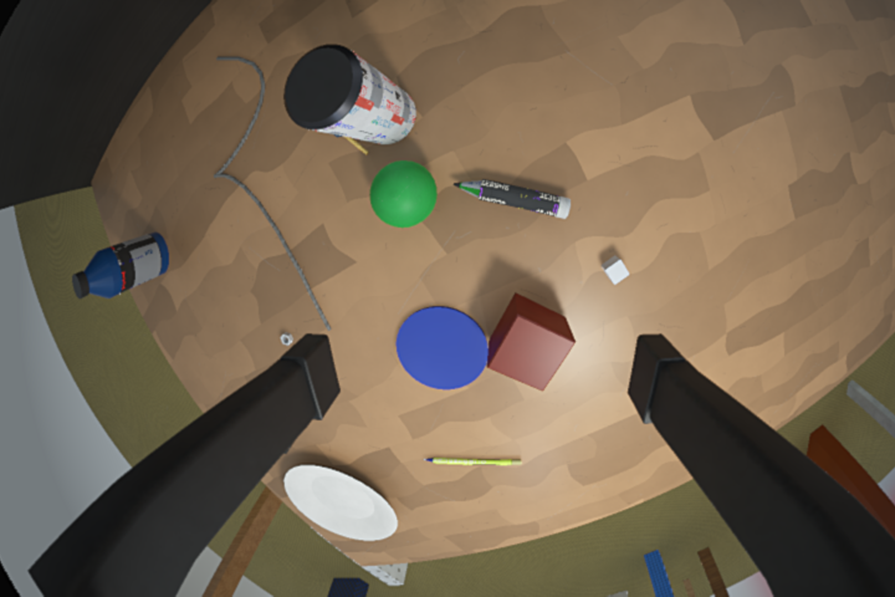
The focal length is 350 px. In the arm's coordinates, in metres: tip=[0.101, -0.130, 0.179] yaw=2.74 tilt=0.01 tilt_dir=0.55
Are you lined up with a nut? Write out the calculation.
Nut: pixel (284, 338)
Going straight down, the gripper lands at: (494, 246)
Gap right in the picture ≈ -0.245 m
Gap up in the picture ≈ -0.100 m
Picture right, in the arm's axes = (cos(yaw), sin(yaw)) = (cos(2.74), sin(2.74)) = (-0.920, 0.391)
Picture up, in the arm's axes = (-sin(yaw), cos(yaw)) = (-0.391, -0.920)
Move = gap right × picture right + gap up × picture up = -0.245 × (-0.920, 0.391) + (-0.100) × (-0.391, -0.920) = (0.265, -0.004) m
Target = tip + move = (0.101, -0.130) + (0.265, -0.004) = (0.366, -0.134) m
Distance to move = √(0.265² + (-0.004)²) = 0.265 m
Lined up (within 0.02 m)? 0.265 ≥ 0.02, so no
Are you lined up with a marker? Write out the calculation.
Marker: pixel (517, 197)
Going straight down, the gripper lands at: (494, 246)
Gap right in the picture ≈ 0.021 m
Gap up in the picture ≈ 0.046 m
Picture right, in the arm's axes = (cos(yaw), sin(yaw)) = (cos(2.74), sin(2.74)) = (-0.920, 0.391)
Picture up, in the arm's axes = (-sin(yaw), cos(yaw)) = (-0.391, -0.920)
Move = gap right × picture right + gap up × picture up = 0.021 × (-0.920, 0.391) + 0.046 × (-0.391, -0.920) = (-0.037, -0.034) m
Target = tip + move = (0.101, -0.130) + (-0.037, -0.034) = (0.064, -0.164) m
Distance to move = √((-0.037)² + (-0.034)²) = 0.050 m
Lined up (within 0.02 m)? 0.050 ≥ 0.02, so no
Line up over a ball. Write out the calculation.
Ball: pixel (403, 194)
Going straight down, the gripper lands at: (494, 246)
Gap right in the picture ≈ -0.067 m
Gap up in the picture ≈ 0.052 m
Picture right, in the arm's axes = (cos(yaw), sin(yaw)) = (cos(2.74), sin(2.74)) = (-0.920, 0.391)
Picture up, in the arm's axes = (-sin(yaw), cos(yaw)) = (-0.391, -0.920)
Move = gap right × picture right + gap up × picture up = -0.067 × (-0.920, 0.391) + 0.052 × (-0.391, -0.920) = (0.041, -0.074) m
Target = tip + move = (0.101, -0.130) + (0.041, -0.074) = (0.142, -0.204) m
Distance to move = √(0.041² + (-0.074)²) = 0.085 m
Lined up before the move (within 0.02 m)? 0.085 ≥ 0.02, so no
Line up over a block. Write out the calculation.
Block: pixel (530, 342)
Going straight down, the gripper lands at: (494, 246)
Gap right in the picture ≈ 0.031 m
Gap up in the picture ≈ -0.070 m
Picture right, in the arm's axes = (cos(yaw), sin(yaw)) = (cos(2.74), sin(2.74)) = (-0.920, 0.391)
Picture up, in the arm's axes = (-sin(yaw), cos(yaw)) = (-0.391, -0.920)
Move = gap right × picture right + gap up × picture up = 0.031 × (-0.920, 0.391) + (-0.070) × (-0.391, -0.920) = (-0.001, 0.077) m
Target = tip + move = (0.101, -0.130) + (-0.001, 0.077) = (0.100, -0.053) m
Distance to move = √((-0.001)² + 0.077²) = 0.077 m
Lined up before the move (within 0.02 m)? 0.077 ≥ 0.02, so no
